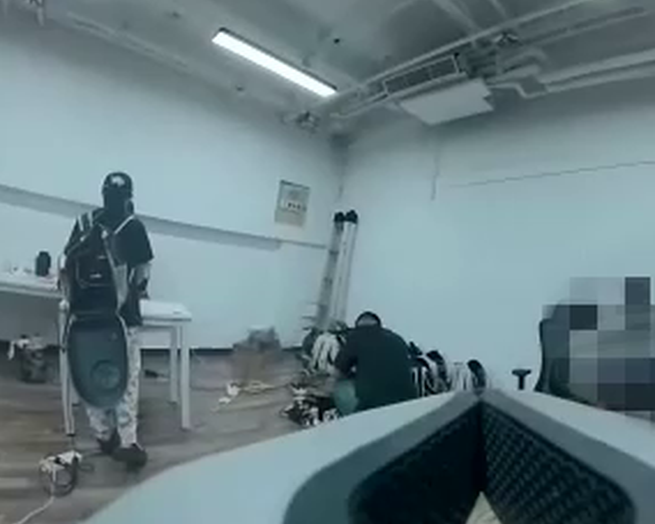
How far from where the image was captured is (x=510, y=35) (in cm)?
192.3

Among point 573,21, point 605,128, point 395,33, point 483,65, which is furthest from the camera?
point 395,33

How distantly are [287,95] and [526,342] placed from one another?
154.13 inches

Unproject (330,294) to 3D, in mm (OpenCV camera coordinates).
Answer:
(39, 443, 4956)

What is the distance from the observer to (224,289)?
4.537 metres

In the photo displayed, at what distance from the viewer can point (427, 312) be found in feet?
11.824

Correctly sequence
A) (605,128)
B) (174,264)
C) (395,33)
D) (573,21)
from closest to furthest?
(573,21), (605,128), (395,33), (174,264)

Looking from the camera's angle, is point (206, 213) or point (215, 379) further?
point (206, 213)

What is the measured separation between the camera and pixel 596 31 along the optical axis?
1865 mm

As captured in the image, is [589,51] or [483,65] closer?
[589,51]

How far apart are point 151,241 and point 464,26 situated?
3.841m

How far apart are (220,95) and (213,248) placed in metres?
1.782

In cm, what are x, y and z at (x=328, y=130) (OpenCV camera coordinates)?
(-5.7, -186.1, 492.6)

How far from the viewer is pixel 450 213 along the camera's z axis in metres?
3.489

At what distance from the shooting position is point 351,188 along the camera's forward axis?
5.010 metres

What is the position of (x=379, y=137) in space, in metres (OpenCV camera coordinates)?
(0.645, -1.723, 4.664)

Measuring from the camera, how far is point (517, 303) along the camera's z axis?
274.4 cm

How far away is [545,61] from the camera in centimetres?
216.2

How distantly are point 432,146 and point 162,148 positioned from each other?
3.039 m

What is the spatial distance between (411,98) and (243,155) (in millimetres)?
2228

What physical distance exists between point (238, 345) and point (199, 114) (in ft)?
8.660

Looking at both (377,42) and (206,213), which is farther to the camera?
(206,213)

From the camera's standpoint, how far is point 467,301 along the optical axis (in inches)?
126.15
